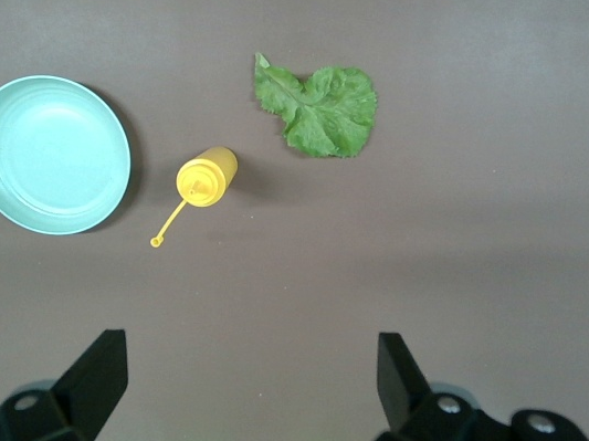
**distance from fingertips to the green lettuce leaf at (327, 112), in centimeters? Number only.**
40

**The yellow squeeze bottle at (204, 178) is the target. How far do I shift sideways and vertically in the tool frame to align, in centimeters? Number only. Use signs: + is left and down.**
+6, -4

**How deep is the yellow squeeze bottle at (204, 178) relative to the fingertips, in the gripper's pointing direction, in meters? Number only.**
0.24

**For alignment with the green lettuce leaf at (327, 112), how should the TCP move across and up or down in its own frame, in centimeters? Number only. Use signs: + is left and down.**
-7, -11

